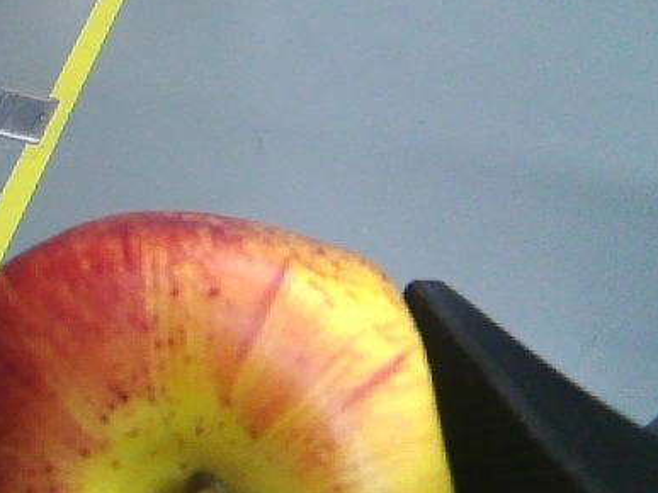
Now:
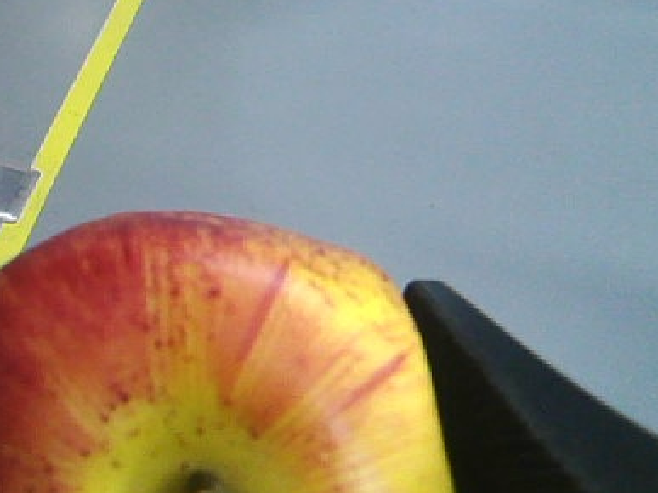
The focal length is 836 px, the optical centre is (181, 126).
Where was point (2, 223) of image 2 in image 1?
[26, 144]
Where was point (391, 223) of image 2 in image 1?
[386, 137]
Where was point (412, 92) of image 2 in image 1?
[402, 24]
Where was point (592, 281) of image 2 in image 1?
[570, 182]
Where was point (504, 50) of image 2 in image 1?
out of view
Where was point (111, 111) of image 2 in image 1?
[122, 45]
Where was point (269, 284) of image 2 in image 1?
moved
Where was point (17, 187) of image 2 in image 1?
[39, 113]
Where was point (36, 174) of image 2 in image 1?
[55, 101]
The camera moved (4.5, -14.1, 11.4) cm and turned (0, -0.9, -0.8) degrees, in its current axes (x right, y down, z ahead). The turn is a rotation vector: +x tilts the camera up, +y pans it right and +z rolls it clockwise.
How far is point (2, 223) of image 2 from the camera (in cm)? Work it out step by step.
Same point in image 1: (26, 144)
Lens distortion: small
Without the rotation = (26, 144) rotated by (0, 0.9, 0.8) degrees = (39, 142)
Disparity in y = 142 - 223 = -81 px
Pixels from centre = 142 - 126 = 16 px
Depth = (focal length · move down - pixels from centre · move ahead) / disparity = (836 · (-14.1) - 16 · 11.4) / (-81) = (-11787.6 - 182.4) / (-81) = -11970 / (-81) = 147.8 cm
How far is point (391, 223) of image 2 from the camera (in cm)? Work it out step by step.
Same point in image 1: (386, 137)
Lens distortion: small
Without the rotation = (386, 137) rotated by (0, 0.9, 0.8) degrees = (400, 140)
Disparity in y = 140 - 223 = -83 px
Pixels from centre = 140 - 126 = 14 px
Depth = (focal length · move down - pixels from centre · move ahead) / disparity = (836 · (-14.1) - 14 · 11.4) / (-83) = (-11787.6 - 159.6) / (-83) = -11947.2 / (-83) = 143.9 cm
